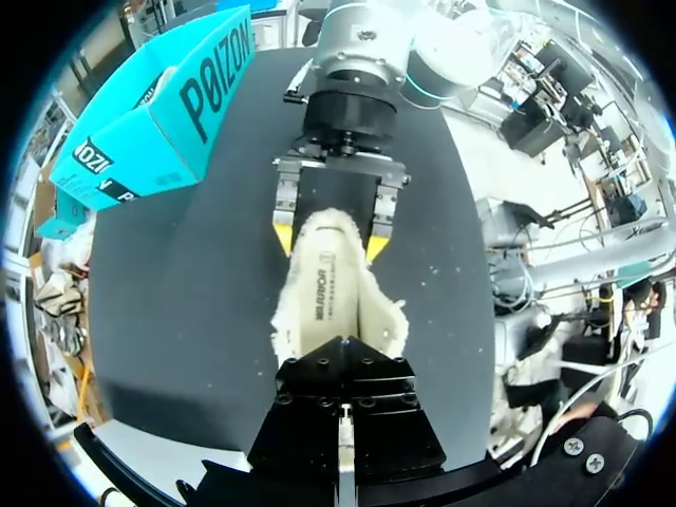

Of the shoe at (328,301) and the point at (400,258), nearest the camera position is the shoe at (328,301).
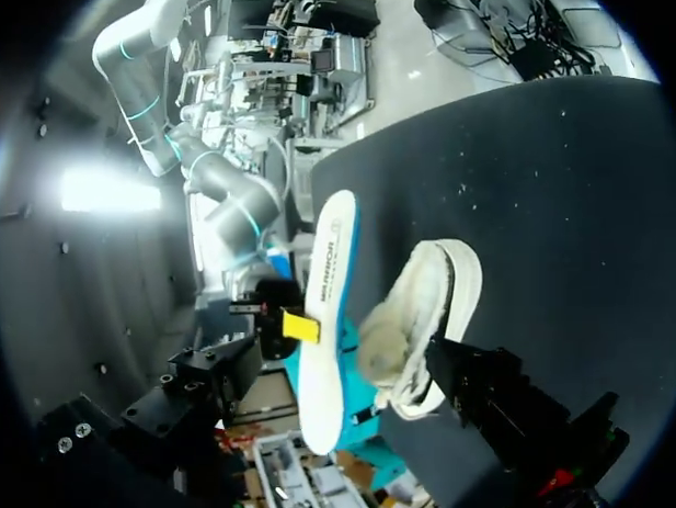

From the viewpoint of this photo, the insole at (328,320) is 17.8 centimeters away.
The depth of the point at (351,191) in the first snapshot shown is 28.2 centimeters.
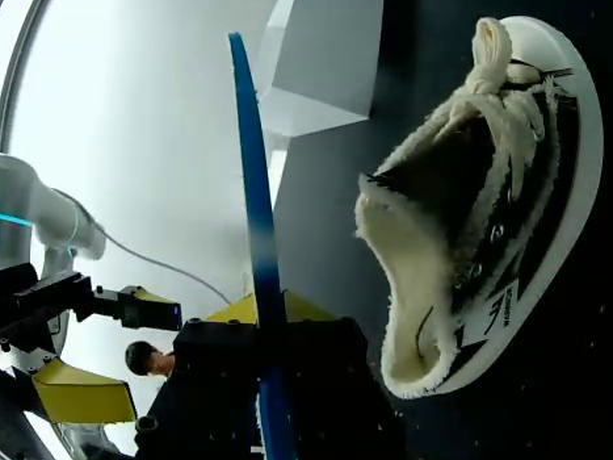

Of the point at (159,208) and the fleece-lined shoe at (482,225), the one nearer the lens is the fleece-lined shoe at (482,225).
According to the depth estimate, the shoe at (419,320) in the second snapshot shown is 28.7 centimeters from the camera.
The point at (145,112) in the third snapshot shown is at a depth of 127.5 centimeters.
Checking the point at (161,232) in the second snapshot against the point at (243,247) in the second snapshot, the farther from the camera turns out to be the point at (161,232) in the second snapshot.
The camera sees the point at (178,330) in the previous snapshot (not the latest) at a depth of 363.8 centimeters.
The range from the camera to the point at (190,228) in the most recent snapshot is 156.0 centimeters.
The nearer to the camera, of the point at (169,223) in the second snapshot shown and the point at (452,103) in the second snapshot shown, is the point at (452,103) in the second snapshot shown.
